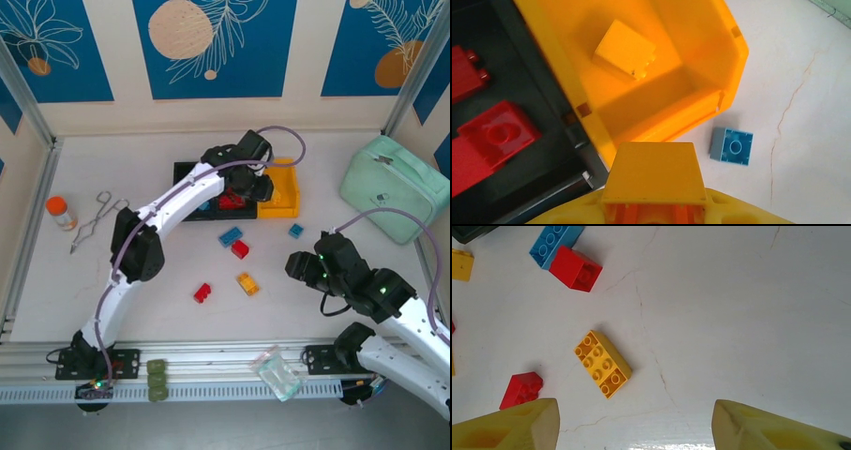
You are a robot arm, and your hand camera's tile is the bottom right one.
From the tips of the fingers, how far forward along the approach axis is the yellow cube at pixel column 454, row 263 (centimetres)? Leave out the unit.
31.2
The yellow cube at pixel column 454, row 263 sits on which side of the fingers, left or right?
left
